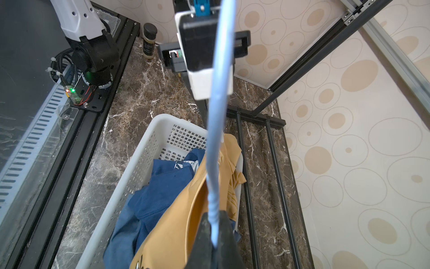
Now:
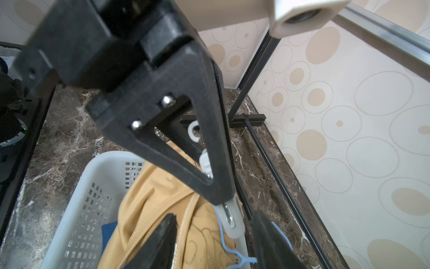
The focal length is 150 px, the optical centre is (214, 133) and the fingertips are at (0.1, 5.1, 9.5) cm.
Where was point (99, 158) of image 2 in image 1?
[160, 116]
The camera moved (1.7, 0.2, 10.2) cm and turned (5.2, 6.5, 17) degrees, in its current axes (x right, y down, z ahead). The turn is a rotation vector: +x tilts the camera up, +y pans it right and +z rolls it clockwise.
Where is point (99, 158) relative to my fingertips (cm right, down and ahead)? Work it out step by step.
In image 1: (160, 116)
Lens distortion: small
Without the rotation = (160, 116) rotated by (-5.2, -6.5, -17) degrees = (139, 149)
Shift in x = 139 − 99 = 40 px
Pixels from centre = 139 − 214 = -75 px
Depth = (focal length × move right − pixels from centre × move ahead) / shift = (150 × 1.7 − (-75) × 10.2) / 40 = (255 − (-765)) / 40 = 1020 / 40 = 25.5 cm
Right of the camera ≈ -19.5 cm
Down from the camera ≈ 4.0 cm
From the fingertips = (right, down, depth) − fingertips = (-19.5, 4.0, 25.5) − (0.1, 5.1, 9.5) = (-19.6, -1.1, 16.0) cm
Between the fingers? no
